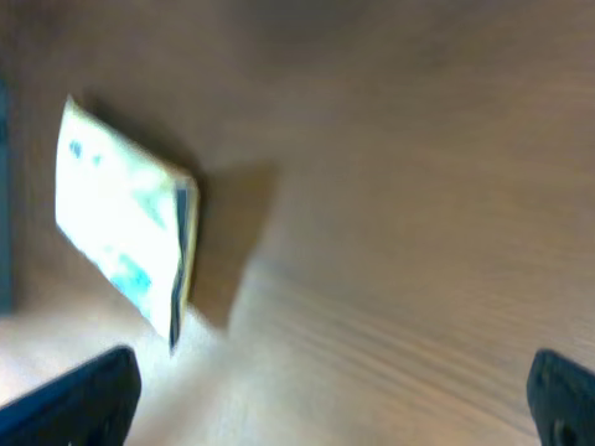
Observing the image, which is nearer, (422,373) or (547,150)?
(547,150)

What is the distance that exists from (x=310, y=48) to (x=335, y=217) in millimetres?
114

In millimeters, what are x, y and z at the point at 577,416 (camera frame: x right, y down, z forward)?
(54, 37, 72)

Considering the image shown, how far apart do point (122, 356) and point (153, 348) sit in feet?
1.062

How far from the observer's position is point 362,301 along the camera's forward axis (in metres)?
0.255

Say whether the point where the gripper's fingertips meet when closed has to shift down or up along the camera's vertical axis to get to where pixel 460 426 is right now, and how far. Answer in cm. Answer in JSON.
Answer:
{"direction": "down", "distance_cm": 8.2}

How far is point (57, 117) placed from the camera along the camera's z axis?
0.466m

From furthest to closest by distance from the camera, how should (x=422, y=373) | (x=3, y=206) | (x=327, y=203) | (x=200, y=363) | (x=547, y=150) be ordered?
(x=3, y=206) → (x=200, y=363) → (x=327, y=203) → (x=422, y=373) → (x=547, y=150)

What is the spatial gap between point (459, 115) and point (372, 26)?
79 millimetres

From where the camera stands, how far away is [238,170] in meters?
0.311

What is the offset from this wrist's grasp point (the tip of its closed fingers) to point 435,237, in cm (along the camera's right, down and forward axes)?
(7.1, -2.6, 13.0)

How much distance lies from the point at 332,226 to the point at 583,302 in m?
0.146

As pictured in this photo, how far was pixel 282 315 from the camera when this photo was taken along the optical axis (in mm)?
294

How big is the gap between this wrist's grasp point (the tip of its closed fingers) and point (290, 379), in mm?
213

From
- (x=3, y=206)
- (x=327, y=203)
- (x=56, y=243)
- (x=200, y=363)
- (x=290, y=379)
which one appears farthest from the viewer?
(x=3, y=206)

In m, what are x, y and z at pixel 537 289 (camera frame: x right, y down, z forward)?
(0.122, 0.034, 0.194)

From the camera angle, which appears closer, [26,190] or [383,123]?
[383,123]

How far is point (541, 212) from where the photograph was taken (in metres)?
0.192

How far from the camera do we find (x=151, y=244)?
31.9 centimetres

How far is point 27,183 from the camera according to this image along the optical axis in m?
0.516

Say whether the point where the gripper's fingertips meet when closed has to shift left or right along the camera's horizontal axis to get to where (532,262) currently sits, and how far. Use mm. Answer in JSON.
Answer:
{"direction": "right", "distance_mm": 112}

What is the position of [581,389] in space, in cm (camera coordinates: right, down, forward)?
(5.3, 3.1, 7.0)

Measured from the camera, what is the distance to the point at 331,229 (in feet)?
0.870

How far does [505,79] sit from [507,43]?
0.059 ft

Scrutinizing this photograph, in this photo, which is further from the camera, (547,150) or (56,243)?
(56,243)

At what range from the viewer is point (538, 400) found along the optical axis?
0.283 ft

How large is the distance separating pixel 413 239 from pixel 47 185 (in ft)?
1.446
